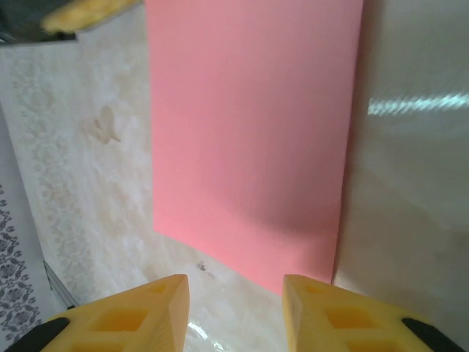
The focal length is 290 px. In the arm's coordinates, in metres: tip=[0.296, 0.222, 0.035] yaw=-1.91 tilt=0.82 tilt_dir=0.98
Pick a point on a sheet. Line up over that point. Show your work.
Sheet: at (249, 132)
Where the gripper would land: (285, 257)
Gap right in the picture ≈ -0.017 m
Gap up in the picture ≈ 0.047 m
Picture right, in the arm's axes = (cos(yaw), sin(yaw)) = (cos(-1.91), sin(-1.91)) = (-0.333, -0.943)
Picture up, in the arm's axes = (-sin(yaw), cos(yaw)) = (0.943, -0.333)
Move = gap right × picture right + gap up × picture up = -0.017 × (-0.333, -0.943) + 0.047 × (0.943, -0.333) = (0.050, 0.000) m
Goal = tip + move = (0.296, 0.222) + (0.050, 0.000) = (0.346, 0.222) m
Length of the move = √(0.050² + 0.000²) = 0.050 m
Lined up to begin with (within 0.02 m)? 0.050 ≥ 0.02, so no
